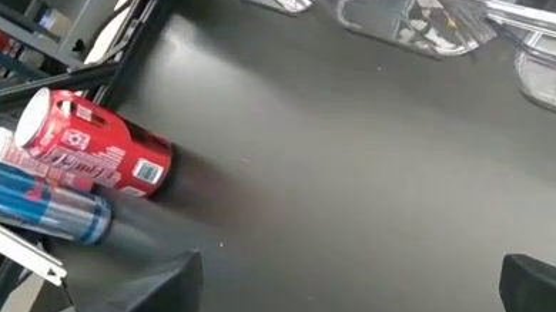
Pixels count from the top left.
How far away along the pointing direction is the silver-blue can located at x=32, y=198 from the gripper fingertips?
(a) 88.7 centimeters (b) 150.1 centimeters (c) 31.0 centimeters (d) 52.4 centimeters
(c) 31.0 centimeters
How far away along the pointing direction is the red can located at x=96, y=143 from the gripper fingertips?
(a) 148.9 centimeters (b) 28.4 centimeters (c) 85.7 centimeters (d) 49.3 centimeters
(b) 28.4 centimeters
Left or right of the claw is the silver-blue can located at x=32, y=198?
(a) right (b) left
(b) left
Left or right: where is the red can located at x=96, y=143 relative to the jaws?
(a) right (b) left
(b) left
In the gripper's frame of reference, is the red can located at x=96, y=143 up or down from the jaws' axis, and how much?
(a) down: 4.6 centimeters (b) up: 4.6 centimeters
(a) down: 4.6 centimeters
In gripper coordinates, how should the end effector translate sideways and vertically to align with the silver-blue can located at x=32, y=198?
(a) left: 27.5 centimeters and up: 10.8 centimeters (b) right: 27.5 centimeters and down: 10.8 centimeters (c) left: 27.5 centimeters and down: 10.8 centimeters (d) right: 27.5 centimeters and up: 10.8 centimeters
(c) left: 27.5 centimeters and down: 10.8 centimeters
